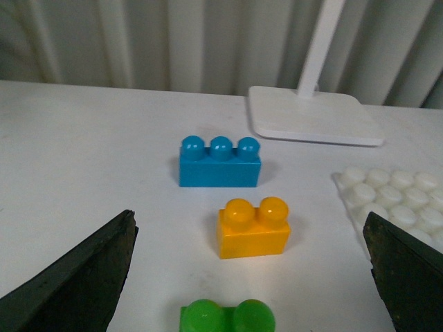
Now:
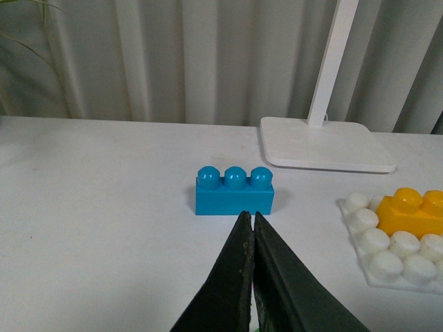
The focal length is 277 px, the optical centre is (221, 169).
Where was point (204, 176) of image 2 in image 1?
[188, 146]
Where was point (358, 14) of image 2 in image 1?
out of view
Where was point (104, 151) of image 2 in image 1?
[81, 119]
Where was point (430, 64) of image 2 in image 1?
[426, 33]
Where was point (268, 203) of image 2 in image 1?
[254, 175]
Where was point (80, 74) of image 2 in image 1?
[52, 32]
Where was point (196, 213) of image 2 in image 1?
[180, 185]
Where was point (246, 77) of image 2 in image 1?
[235, 42]
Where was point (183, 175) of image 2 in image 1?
[167, 145]
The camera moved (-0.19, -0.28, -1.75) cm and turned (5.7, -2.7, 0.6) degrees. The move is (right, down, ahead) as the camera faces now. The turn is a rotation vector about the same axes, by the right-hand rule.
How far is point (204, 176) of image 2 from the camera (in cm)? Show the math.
In image 1: (188, 146)
Lens distortion: small
With the camera's turn undone = (188, 146) rotated by (-5.7, 2.7, -0.6) degrees = (201, 174)
Disparity in x = 201 - 204 = -3 px, too small to triangulate
Estimated depth ≈ 32.7 cm
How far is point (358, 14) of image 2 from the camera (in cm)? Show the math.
In image 1: out of view, so can't triangulate
Estimated depth ≈ 51.0 cm
